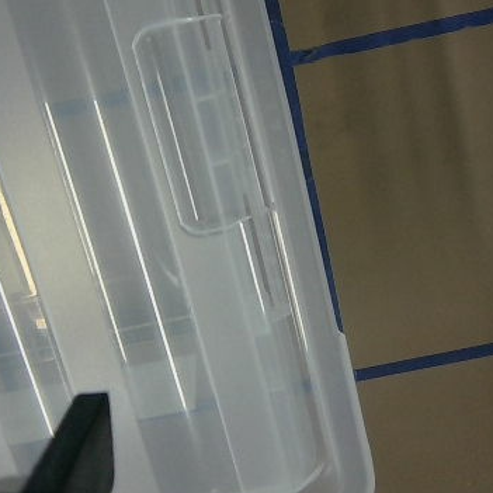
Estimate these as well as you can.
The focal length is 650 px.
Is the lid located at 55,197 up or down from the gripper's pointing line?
Up.
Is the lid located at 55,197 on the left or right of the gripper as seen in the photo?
Left.
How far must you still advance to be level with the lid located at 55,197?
7.6 inches.
